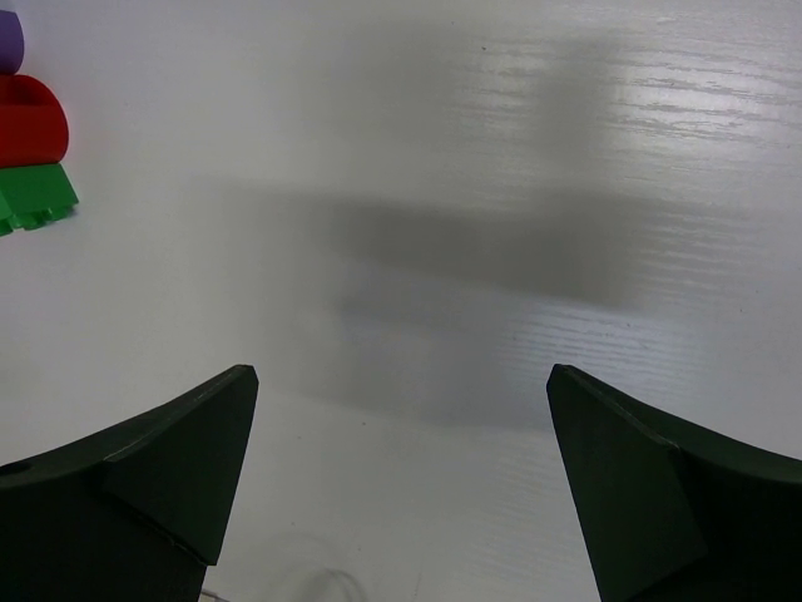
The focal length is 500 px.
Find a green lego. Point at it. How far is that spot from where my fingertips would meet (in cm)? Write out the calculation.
Where the fingertips would meet: at (400, 378), depth ≈ 14.9 cm
Green lego: at (38, 195), depth ≈ 21.1 cm
Ahead = object depth - fingertip depth = 21.1 - 14.9 = 6.2 cm
Right of the fingertips ≈ -15.8 cm
Down from the fingertips ≈ -7.0 cm
Total distance = √(ahead² + right² + down²) = √(6.2² + (-15.8)² + (-7.0)²) = 18.4 cm
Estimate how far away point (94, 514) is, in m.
0.07
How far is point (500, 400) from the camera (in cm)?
20.2
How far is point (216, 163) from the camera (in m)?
0.20
